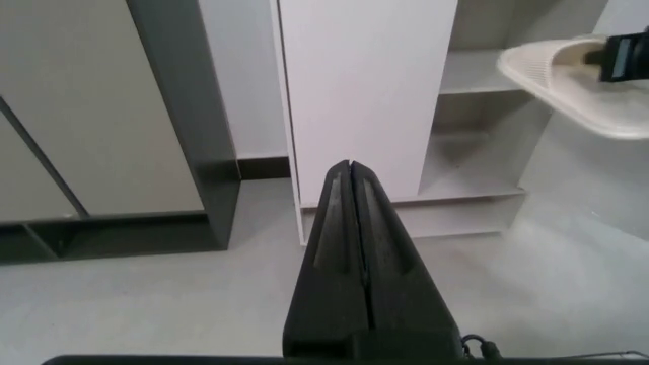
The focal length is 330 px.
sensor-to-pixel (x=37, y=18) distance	41 centimeters
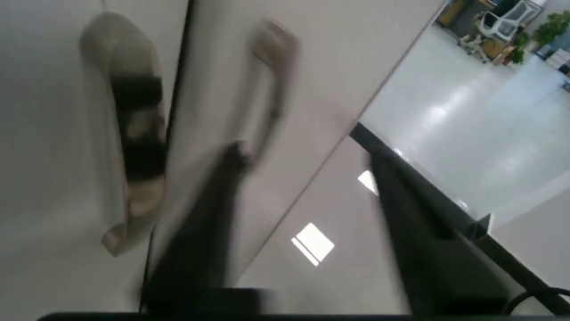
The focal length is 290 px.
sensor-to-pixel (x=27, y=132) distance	11 centimeters
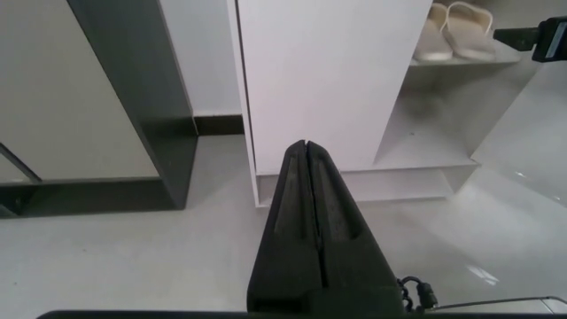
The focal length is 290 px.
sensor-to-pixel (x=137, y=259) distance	60 centimeters
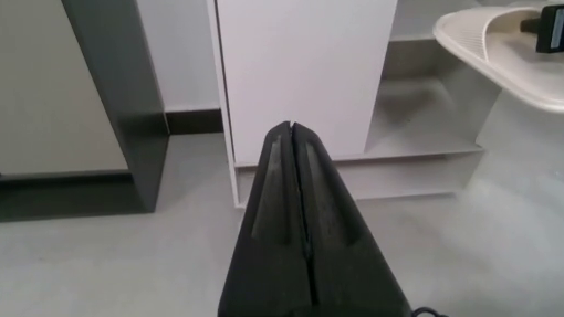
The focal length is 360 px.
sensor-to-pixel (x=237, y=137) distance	59 centimeters
